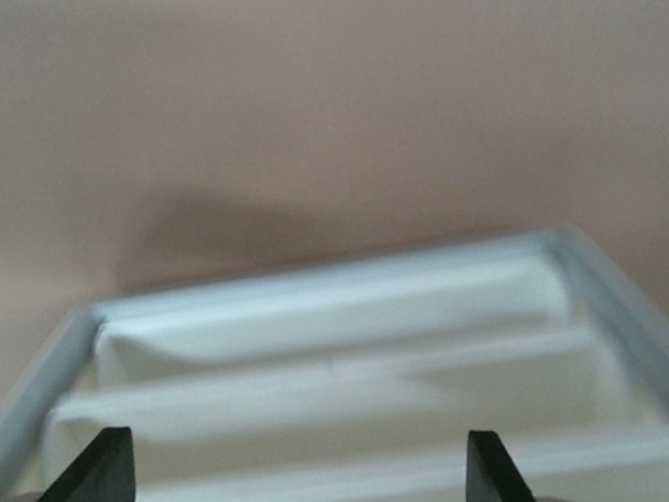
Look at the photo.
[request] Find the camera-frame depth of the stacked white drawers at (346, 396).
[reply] The camera is 251 mm from the stacked white drawers at (346, 396).
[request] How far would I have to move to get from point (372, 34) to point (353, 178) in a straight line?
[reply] It comes to 74 mm.
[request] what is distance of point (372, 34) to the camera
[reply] About 273 mm from the camera.
